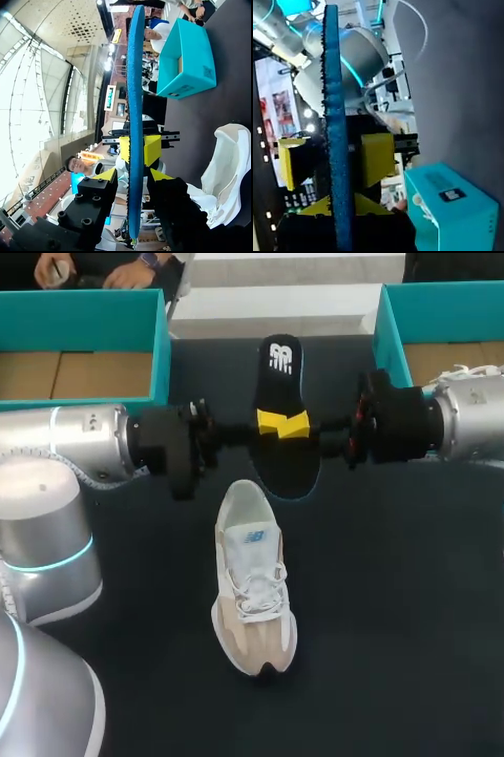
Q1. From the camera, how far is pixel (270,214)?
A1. about 5.53 m

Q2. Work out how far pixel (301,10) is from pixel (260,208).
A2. about 6.03 m

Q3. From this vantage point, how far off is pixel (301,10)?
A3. about 1.15 m

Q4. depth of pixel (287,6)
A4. about 1.12 m

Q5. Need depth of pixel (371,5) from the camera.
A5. about 4.39 m

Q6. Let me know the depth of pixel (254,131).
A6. about 5.54 m

